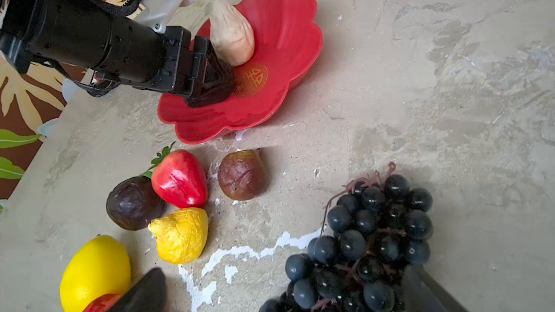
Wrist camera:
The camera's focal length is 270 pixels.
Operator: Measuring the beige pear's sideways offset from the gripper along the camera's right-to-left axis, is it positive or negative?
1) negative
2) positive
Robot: 2) positive
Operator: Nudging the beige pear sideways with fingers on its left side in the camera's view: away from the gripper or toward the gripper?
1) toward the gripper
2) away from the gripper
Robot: 1) toward the gripper
